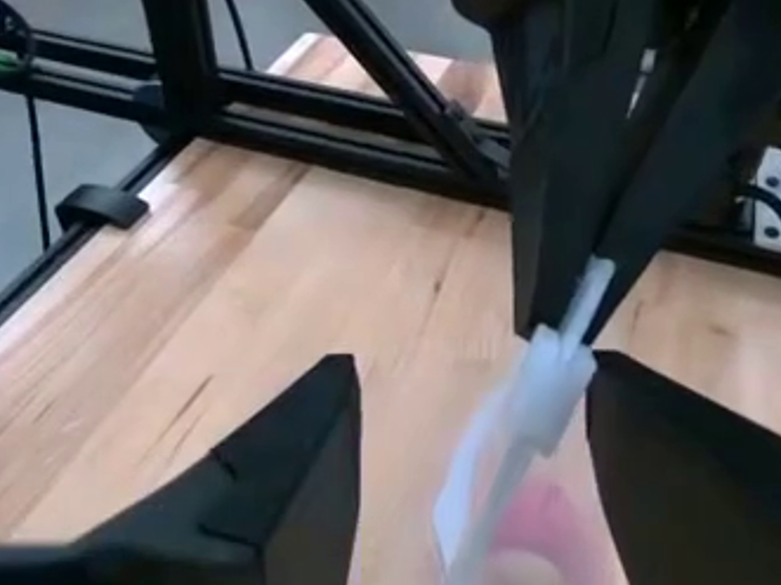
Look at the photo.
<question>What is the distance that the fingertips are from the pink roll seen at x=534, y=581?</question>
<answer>25.3 cm.</answer>
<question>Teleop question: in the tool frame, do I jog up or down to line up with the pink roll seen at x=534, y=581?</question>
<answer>Down.</answer>
